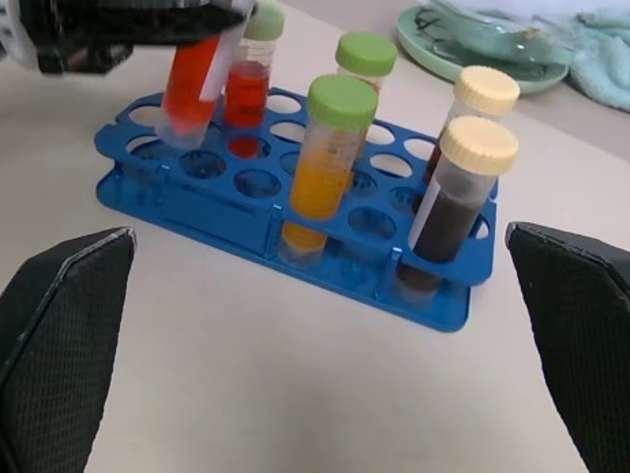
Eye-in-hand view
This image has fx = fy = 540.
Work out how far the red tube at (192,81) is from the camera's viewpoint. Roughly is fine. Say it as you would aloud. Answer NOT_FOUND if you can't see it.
Twenty-seven centimetres
